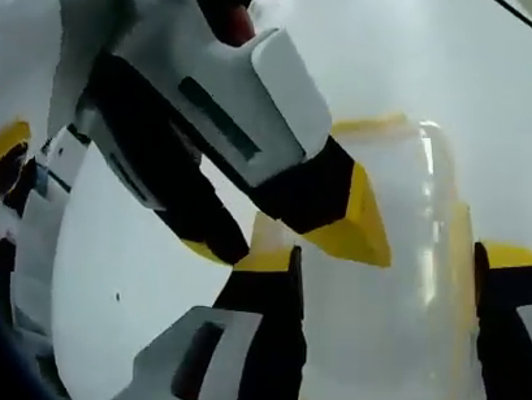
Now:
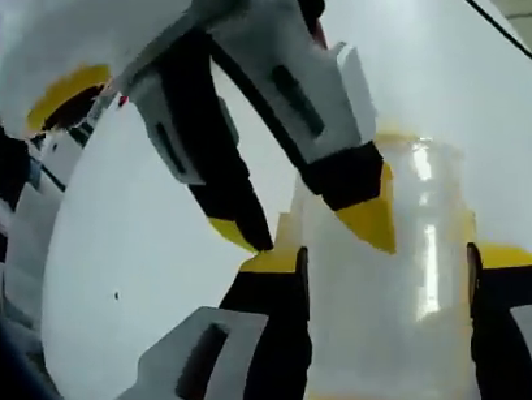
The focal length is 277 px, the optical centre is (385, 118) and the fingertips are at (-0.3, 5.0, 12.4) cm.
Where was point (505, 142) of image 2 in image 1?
[512, 127]
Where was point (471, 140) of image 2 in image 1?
[474, 129]
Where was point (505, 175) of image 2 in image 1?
[512, 163]
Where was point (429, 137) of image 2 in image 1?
[434, 122]
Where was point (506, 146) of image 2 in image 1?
[514, 131]
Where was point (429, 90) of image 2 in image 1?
[431, 74]
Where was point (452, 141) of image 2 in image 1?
[452, 131]
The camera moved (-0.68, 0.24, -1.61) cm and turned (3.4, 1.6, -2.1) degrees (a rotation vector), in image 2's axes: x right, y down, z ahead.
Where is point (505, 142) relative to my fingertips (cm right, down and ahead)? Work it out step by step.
In image 1: (512, 127)
Lens distortion: small
Corrected for the turn = (512, 127) rotated by (-3.4, -1.6, 2.1) degrees = (503, 148)
Parallax in y = 148 − 142 = 6 px, too small to triangulate
Depth ≈ 24.5 cm
Right of the camera ≈ 11.4 cm
Down from the camera ≈ 2.3 cm
Offset = (right, down, depth) − fingertips = (11.4, 2.3, 24.5) − (-0.3, 5.0, 12.4) = (11.7, -2.7, 12.1) cm
If I closed now, would that point be between the fingertips? no
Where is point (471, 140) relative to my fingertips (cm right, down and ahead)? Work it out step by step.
In image 1: (474, 129)
Lens distortion: small
Corrected for the turn = (474, 129) rotated by (-3.4, -1.6, 2.1) degrees = (465, 148)
Parallax in y = 148 − 140 = 8 px, too small to triangulate
Depth ≈ 25.7 cm
Right of the camera ≈ 8.3 cm
Down from the camera ≈ 2.1 cm
Offset = (right, down, depth) − fingertips = (8.3, 2.1, 25.7) − (-0.3, 5.0, 12.4) = (8.6, -2.9, 13.3) cm
If I closed now, would that point be between the fingertips? no
